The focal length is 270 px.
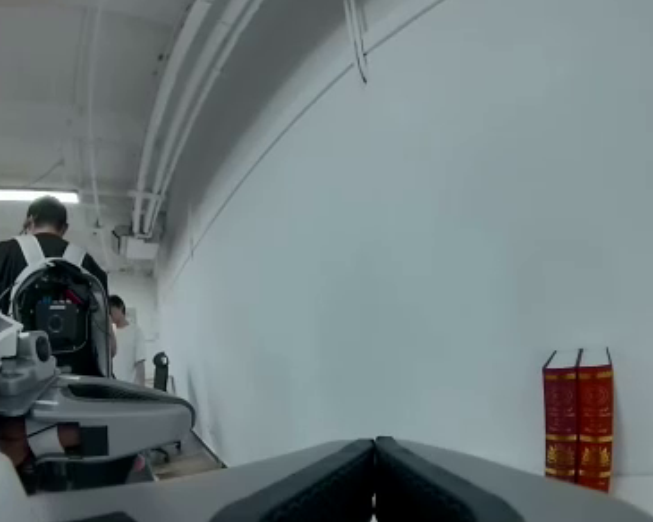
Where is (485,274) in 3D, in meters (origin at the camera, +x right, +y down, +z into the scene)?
(0.345, 0.021, 0.528)

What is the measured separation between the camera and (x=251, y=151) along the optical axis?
5.471 ft

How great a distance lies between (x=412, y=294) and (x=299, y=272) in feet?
1.77

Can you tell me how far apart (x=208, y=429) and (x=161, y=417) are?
2.71 m

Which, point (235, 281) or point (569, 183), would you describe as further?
point (235, 281)

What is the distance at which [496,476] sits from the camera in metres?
0.05

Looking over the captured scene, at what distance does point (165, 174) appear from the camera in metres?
2.35

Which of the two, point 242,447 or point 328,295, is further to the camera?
point 242,447

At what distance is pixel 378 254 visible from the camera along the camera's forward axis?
2.568 ft

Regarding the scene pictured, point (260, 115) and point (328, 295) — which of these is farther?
point (260, 115)

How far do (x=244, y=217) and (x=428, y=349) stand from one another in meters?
1.33

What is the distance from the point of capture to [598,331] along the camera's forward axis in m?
0.33

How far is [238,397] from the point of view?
5.126 ft

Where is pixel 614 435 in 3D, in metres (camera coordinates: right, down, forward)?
(0.396, 0.230, 0.196)

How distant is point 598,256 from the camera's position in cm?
35.2

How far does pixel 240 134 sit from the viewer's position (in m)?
1.88

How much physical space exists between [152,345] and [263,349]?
461.9 centimetres

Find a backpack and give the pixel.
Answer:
(50, 294)
